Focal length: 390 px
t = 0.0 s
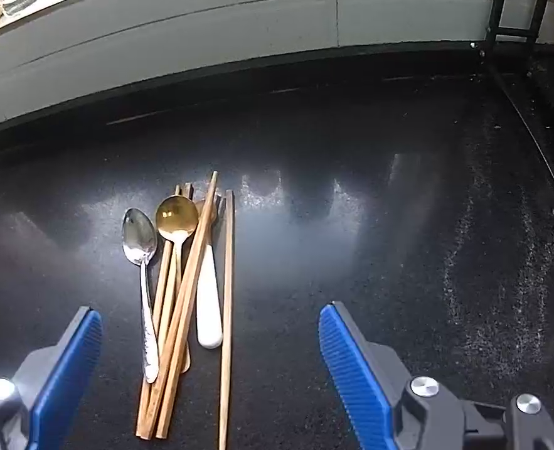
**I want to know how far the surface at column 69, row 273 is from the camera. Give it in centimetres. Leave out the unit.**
33.6

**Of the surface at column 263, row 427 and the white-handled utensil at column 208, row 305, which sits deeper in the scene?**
white-handled utensil at column 208, row 305

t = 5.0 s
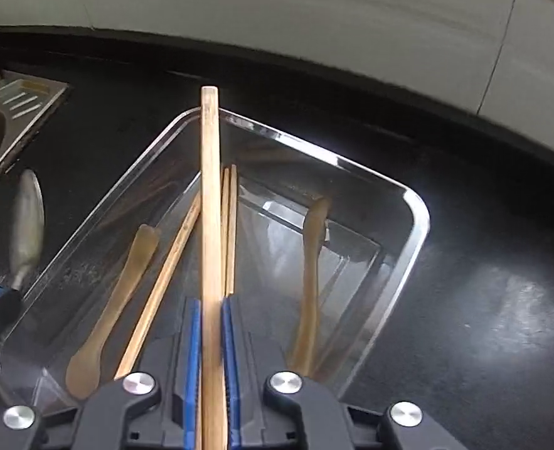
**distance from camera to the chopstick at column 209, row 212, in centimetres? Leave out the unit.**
13.4

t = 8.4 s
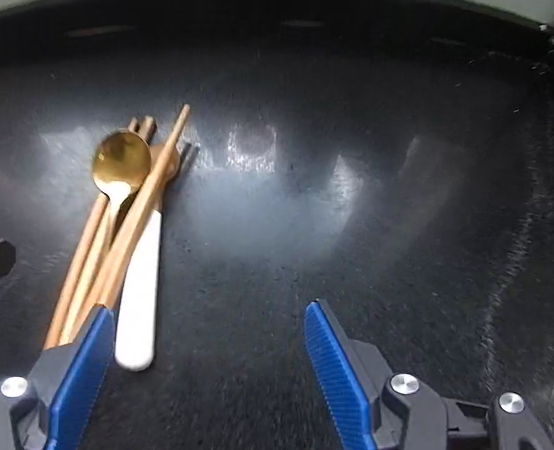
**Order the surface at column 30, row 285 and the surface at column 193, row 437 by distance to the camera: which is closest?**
surface at column 193, row 437

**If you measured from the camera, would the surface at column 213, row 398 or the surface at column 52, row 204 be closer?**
surface at column 213, row 398

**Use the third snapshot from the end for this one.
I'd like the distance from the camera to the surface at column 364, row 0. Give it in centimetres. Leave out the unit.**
35.8

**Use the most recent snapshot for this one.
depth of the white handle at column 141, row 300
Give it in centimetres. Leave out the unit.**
19.0

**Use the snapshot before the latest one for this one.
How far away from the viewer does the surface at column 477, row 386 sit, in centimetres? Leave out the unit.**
22.2

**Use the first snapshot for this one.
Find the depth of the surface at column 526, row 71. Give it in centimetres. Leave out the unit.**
39.7

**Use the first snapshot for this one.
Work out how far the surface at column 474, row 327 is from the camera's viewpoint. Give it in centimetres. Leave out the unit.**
28.4

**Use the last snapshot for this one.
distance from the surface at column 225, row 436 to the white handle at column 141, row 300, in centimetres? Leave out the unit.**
8.4

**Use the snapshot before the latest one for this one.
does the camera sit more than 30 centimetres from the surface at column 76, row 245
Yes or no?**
No.

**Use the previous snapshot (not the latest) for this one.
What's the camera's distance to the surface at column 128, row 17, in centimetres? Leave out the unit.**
36.2

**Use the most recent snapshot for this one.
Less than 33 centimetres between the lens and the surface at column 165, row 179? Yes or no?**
Yes.

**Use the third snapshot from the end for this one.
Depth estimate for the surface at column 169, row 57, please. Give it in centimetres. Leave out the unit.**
39.2

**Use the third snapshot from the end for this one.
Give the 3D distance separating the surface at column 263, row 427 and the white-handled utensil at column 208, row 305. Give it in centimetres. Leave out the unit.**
10.7

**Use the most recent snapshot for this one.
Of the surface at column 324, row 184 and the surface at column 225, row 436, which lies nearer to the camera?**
surface at column 225, row 436

